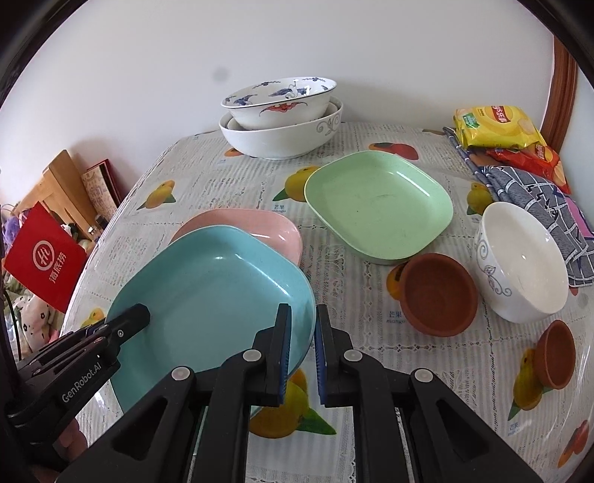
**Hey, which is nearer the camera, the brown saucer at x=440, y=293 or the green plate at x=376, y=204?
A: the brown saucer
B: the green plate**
A

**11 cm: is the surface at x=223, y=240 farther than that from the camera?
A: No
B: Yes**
B

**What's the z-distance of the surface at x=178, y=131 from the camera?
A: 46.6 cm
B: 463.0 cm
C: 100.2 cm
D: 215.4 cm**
A

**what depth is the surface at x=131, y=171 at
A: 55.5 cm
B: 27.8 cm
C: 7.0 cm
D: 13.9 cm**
A

